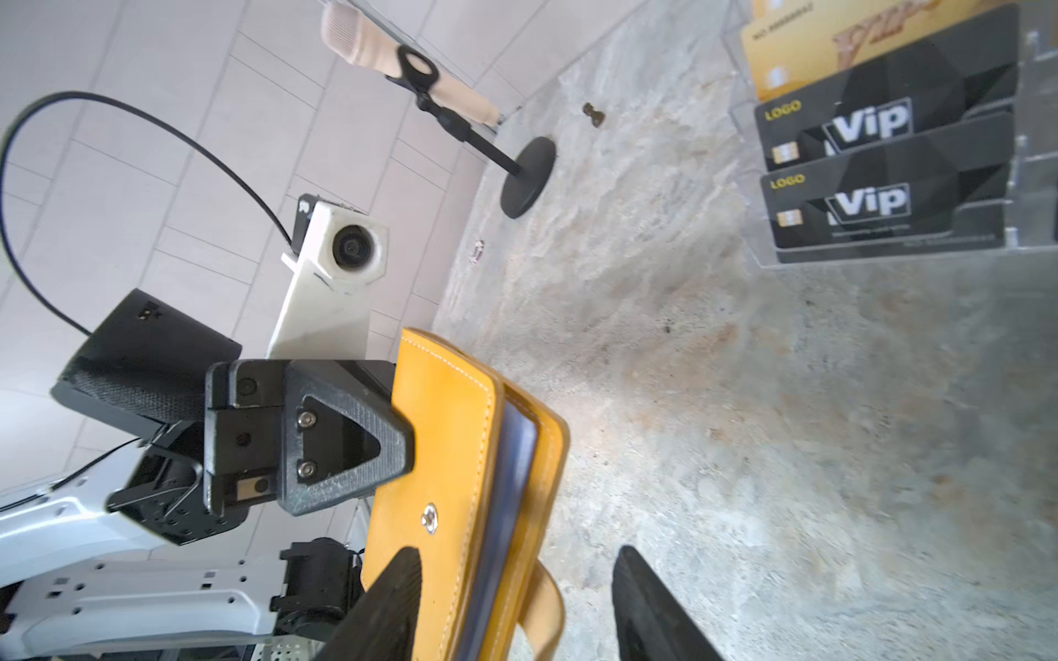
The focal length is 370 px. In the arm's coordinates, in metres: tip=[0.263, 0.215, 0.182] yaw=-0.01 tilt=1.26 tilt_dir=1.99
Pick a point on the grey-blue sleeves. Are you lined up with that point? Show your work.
Grey-blue sleeves: at (517, 458)
Where the gripper would land, going straight down: (794, 589)
Offset right in the picture ~ 0.000 m
Offset up in the picture ~ 0.025 m
Picture right, in the arm's axes = (cos(yaw), sin(yaw)) = (cos(-0.01), sin(-0.01)) = (1.000, -0.010)
Picture up, in the arm's axes = (-sin(yaw), cos(yaw)) = (0.010, 1.000)
Move = offset right * picture right + offset up * picture up = 0.000 * (1.000, -0.010) + 0.025 * (0.010, 1.000) = (0.000, 0.025) m
Target = tip + move = (0.263, 0.215) + (0.000, 0.025) = (0.263, 0.240) m
Distance to move = sqrt(0.000**2 + 0.025**2) = 0.025 m
Lined up (within 0.02 m)? 0.025 >= 0.02, so no
